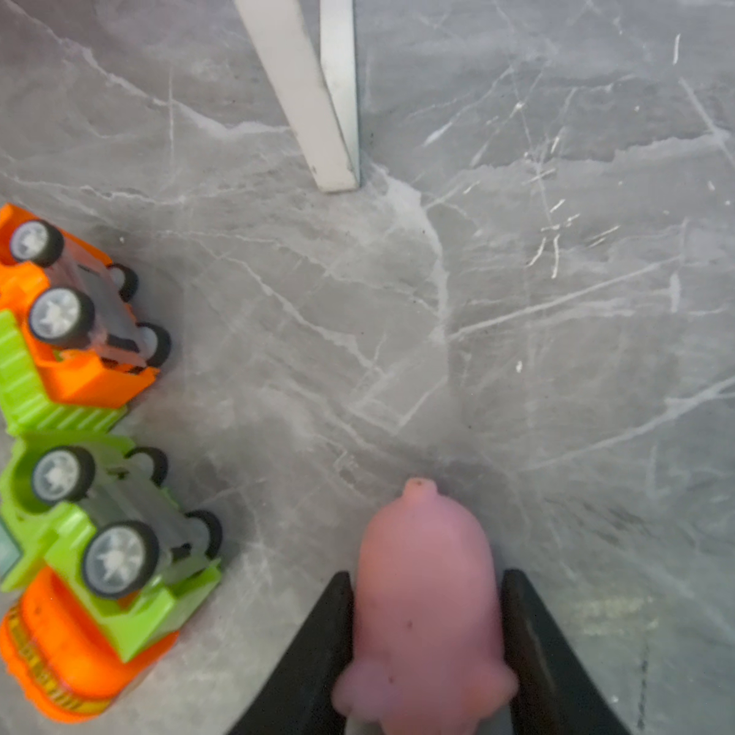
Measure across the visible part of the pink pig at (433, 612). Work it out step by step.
True size ~ 2.9 cm
Edge pixels: (356, 597), (500, 625)
Size in the image = sqrt((500 - 356)**2 + (625 - 597)**2) = 147 px
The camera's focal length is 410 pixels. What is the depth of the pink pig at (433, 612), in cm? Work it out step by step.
Depth = focal length * true size / size in the image = 410 * 2.9 / 147 = 8.1 cm
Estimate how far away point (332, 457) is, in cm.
11.0
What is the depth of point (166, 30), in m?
0.152
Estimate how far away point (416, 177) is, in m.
0.131
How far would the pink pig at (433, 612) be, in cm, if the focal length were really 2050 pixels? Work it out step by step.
Depth = focal length * true size / size in the image = 2050 * 2.9 / 147 = 40.4 cm
